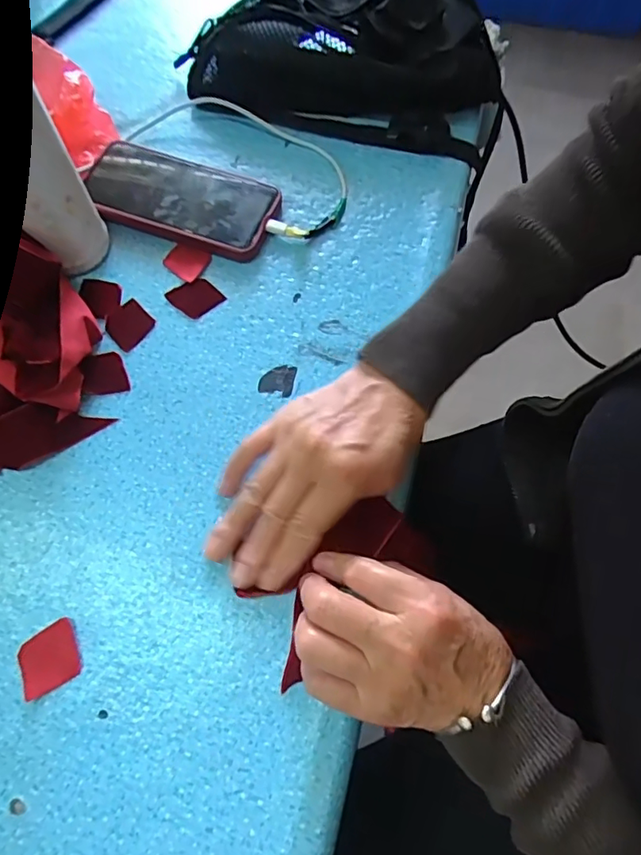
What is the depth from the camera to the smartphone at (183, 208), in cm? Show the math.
Edges: (88, 173), (265, 230)
Actual span across the view ≈ 15.6 cm
Apparent span = sqrt((265 - 88)^2 + (230 - 173)^2) = 186 px
Focal length ≈ 530 px
Depth = focal length * actual span / apparent span = 530 * 15.6 / 186 = 44.5 cm
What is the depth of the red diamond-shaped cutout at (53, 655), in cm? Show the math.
Edges: (70, 619), (26, 701)
Actual span across the view ≈ 5.6 cm
Apparent span = sqrt((70 - 26)^2 + (701 - 619)^2) = 93 px
Depth = focal length * actual span / apparent span = 530 * 5.6 / 93 = 31.9 cm
